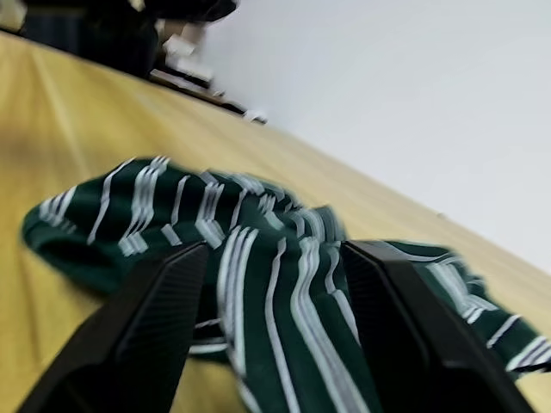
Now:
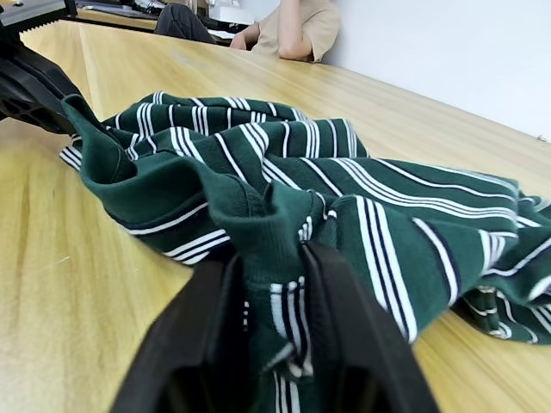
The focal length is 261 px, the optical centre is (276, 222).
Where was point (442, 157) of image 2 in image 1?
[380, 229]
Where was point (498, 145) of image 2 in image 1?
[415, 220]
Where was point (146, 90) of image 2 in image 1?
[120, 133]
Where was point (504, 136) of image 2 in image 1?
[417, 212]
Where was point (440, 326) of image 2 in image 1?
hidden
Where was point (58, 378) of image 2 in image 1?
out of view
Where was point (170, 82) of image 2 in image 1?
[141, 127]
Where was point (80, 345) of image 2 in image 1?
out of view
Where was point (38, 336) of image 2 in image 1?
out of view
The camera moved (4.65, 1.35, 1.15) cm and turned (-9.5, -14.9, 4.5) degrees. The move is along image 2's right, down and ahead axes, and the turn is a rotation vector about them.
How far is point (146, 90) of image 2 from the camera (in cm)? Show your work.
Same point in image 1: (120, 133)
Lens distortion: small
With the camera's turn undone = (120, 133) rotated by (9.5, 14.9, -4.5) degrees = (187, 105)
Parallax in x = 187 − 146 = 41 px
Pixels from centre = 187 − 276 = -89 px
Depth = (focal length × move right − pixels from centre × move ahead) ÷ parallax = (261 × 4.65 − (-89) × 1.15) ÷ 41 = (1213.65 − (-102.35)) ÷ 41 = 1316 ÷ 41 = 32.1 cm
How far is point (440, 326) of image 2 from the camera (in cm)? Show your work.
Same point in image 1: hidden, so can't triangulate
Estimated depth ≈ 12.1 cm
